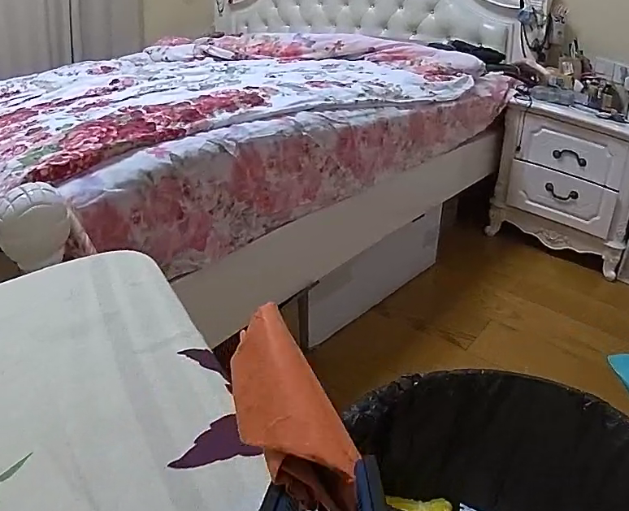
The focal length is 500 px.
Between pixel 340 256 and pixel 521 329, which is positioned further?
pixel 521 329

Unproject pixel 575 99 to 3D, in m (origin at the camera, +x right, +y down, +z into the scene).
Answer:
(0.974, -0.639, 1.658)

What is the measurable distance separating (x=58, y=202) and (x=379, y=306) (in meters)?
1.064

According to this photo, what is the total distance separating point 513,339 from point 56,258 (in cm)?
118.2

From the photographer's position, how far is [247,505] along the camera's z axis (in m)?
0.181

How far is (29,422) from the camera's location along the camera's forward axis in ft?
0.696

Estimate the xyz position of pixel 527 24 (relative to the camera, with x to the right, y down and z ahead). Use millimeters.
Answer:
(862, -1005, 1795)

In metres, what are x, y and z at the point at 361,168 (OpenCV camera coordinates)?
(0.102, -0.194, 1.092)

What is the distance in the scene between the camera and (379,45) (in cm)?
173.4

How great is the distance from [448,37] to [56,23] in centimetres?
221.7

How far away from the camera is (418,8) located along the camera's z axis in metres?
2.073

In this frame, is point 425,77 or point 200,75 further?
point 425,77

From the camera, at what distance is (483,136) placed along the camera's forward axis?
165.6cm

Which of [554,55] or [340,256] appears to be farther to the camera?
[554,55]

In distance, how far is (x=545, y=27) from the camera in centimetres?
176.1

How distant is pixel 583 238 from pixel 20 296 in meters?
1.803

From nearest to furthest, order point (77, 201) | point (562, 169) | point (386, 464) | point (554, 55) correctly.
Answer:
point (386, 464)
point (77, 201)
point (562, 169)
point (554, 55)

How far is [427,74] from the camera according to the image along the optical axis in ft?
4.750

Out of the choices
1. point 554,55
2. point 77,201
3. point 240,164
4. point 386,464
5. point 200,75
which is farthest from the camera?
point 554,55

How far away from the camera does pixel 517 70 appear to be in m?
1.784

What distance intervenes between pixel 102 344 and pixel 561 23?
84.52 inches

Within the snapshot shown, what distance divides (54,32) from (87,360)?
305.7cm

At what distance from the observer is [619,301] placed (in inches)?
59.63
